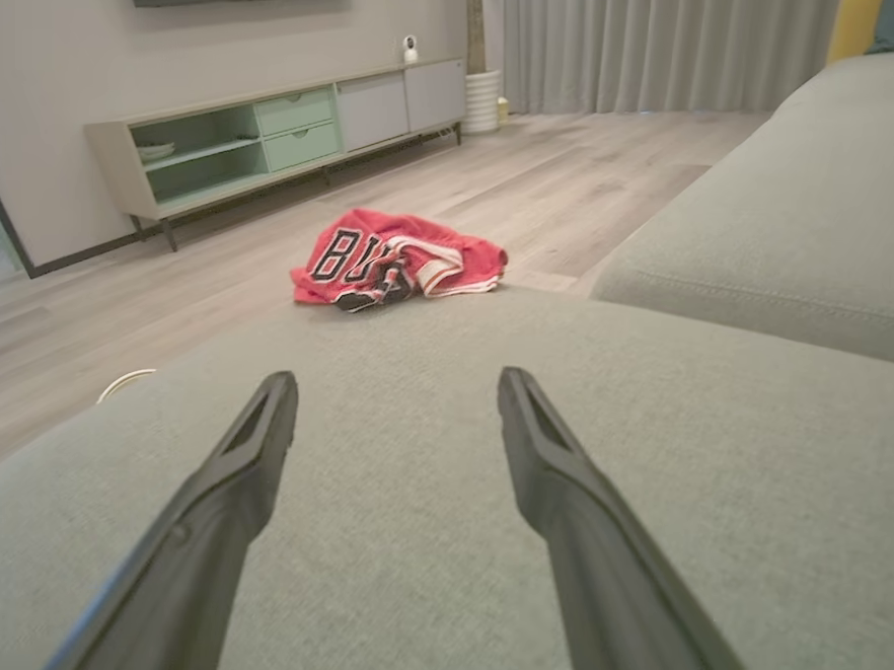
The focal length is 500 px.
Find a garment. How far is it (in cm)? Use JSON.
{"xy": [386, 257], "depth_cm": 47.1}
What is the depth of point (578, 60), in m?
3.40
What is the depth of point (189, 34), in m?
2.12
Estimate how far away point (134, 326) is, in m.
1.43
